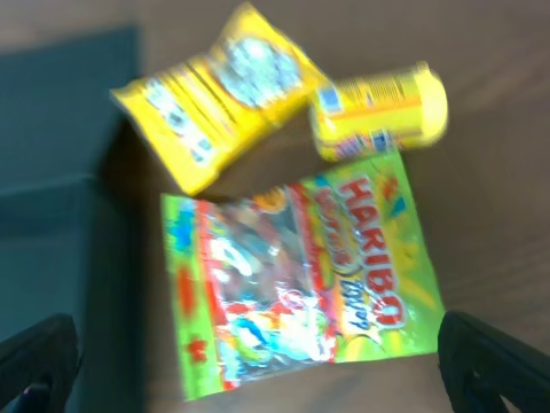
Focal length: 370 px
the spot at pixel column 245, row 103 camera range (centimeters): 31
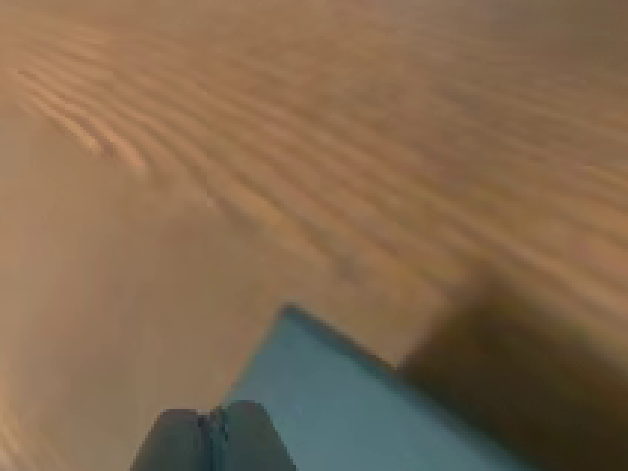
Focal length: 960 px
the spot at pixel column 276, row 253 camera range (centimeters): 50
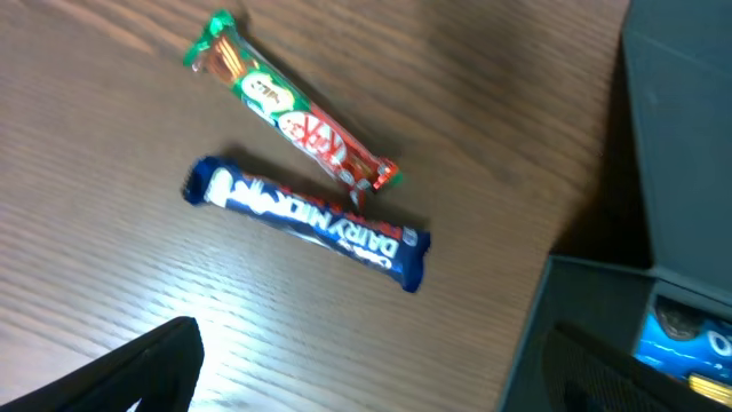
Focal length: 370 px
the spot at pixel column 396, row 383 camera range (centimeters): 24
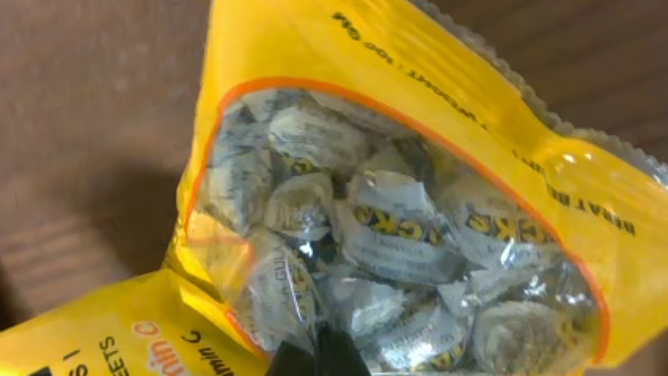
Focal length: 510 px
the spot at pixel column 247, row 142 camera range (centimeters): 10
